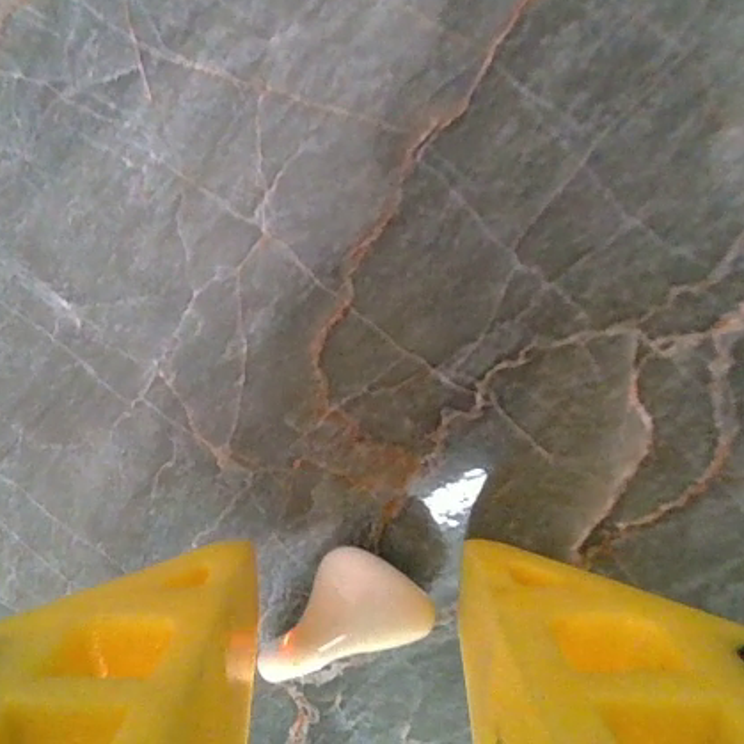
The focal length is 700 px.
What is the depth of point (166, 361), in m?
0.09
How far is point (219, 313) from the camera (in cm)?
8.9
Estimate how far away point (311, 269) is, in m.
0.08
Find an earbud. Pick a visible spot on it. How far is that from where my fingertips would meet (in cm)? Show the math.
Where the fingertips would meet: at (359, 573), depth ~ 9.3 cm
Earbud: at (363, 609), depth ~ 9.1 cm
Ahead = object depth - fingertip depth = 9.1 - 9.3 = -0.2 cm
Right of the fingertips ~ 0.0 cm
Down from the fingertips ~ 0.4 cm
Straight-line distance = sqrt(ahead**2 + right**2 + down**2) = sqrt((-0.2)**2 + 0.0**2 + 0.4**2) = 0.4 cm
